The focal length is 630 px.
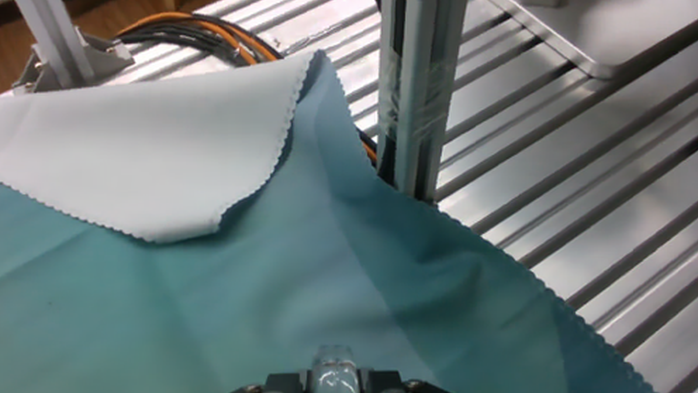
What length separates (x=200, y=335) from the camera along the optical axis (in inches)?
16.28

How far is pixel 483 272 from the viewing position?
41.3cm

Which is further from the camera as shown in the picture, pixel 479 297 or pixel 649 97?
pixel 649 97

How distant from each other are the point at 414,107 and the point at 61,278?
274mm

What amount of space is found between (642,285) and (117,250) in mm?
367

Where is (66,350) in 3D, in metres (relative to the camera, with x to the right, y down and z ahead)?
(-0.182, 0.099, 0.409)

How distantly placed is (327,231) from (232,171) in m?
0.091

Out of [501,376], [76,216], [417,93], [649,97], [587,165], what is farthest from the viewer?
[649,97]

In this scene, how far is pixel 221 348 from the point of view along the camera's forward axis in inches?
16.06

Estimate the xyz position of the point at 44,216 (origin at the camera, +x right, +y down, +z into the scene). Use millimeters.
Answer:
(-225, 15, 470)

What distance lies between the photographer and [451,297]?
418 millimetres

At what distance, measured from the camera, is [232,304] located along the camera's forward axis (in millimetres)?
426

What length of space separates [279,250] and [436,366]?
136mm

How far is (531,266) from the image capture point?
0.447m

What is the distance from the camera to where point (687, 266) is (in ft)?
1.463

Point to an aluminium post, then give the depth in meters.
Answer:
[422,71], 0.322 meters

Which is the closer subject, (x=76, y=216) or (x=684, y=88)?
(x=76, y=216)

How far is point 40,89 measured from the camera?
53.3 cm
